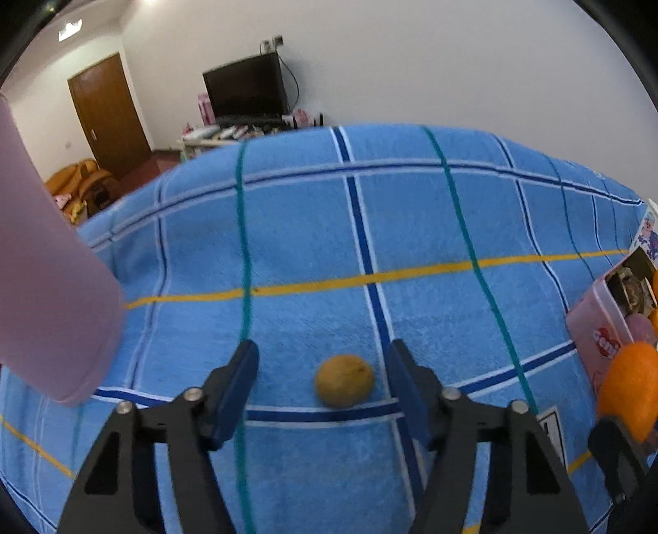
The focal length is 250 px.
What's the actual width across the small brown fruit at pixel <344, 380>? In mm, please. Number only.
28
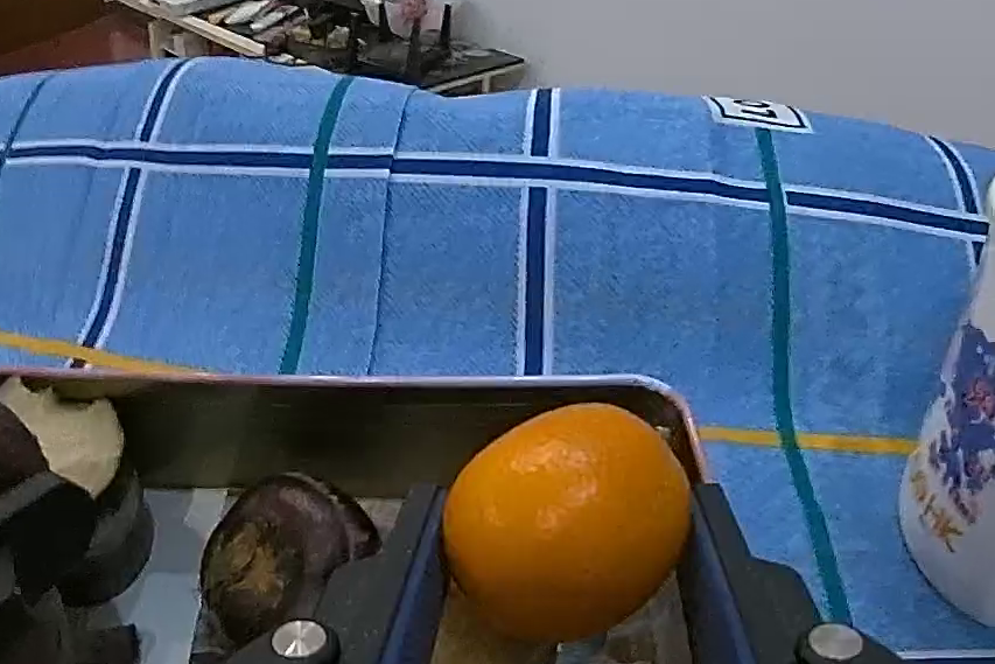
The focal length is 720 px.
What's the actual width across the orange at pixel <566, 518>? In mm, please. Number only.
39
